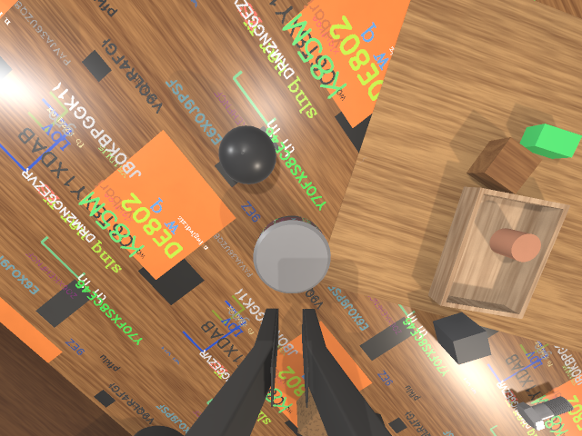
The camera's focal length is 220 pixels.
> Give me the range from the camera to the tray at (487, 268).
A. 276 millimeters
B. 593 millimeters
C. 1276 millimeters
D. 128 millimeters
A
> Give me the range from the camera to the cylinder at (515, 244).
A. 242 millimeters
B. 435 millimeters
A
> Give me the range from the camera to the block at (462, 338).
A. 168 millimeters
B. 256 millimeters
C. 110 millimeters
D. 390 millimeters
B
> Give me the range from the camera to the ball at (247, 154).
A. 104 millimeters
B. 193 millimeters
B
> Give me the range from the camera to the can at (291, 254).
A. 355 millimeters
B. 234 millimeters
B
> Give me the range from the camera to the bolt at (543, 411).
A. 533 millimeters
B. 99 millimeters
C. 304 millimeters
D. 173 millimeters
C
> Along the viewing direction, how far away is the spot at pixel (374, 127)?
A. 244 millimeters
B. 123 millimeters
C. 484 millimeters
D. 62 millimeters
A
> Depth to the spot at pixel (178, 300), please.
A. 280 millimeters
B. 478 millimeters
A
